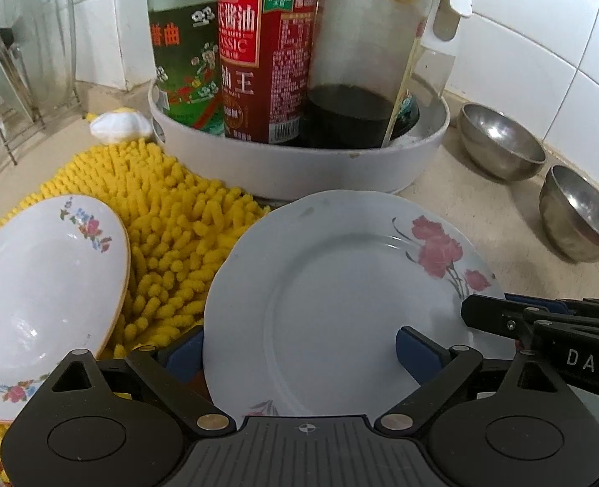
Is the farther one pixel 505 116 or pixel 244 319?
pixel 505 116

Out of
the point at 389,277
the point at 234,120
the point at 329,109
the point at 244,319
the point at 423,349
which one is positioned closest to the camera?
the point at 423,349

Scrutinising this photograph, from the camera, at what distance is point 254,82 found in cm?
17.8

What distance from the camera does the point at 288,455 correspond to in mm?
49

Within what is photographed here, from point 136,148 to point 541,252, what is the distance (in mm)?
397

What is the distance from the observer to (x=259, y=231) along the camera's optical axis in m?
0.165

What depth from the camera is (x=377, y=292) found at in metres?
0.163

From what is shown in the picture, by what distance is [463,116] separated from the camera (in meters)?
0.283

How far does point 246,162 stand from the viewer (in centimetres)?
20.0

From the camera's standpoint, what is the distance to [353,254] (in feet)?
0.563

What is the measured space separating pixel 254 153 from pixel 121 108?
173mm

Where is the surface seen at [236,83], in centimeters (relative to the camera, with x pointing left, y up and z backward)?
(4.1, 10.6, -18.3)

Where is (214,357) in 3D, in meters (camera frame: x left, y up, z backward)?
(0.038, -0.050, -0.128)

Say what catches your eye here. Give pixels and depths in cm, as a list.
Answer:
- round white plastic tray [307,172]: 20.1 cm
- red-labelled bottle [262,60]: 16.6 cm
- shaggy yellow microfibre cloth [174,243]: 18.8 cm
- green-labelled bottle [182,55]: 19.5 cm

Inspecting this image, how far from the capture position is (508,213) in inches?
10.56

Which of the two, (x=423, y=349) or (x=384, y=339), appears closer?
(x=423, y=349)

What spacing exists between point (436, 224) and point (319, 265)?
0.252 feet

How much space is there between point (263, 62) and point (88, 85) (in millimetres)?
317
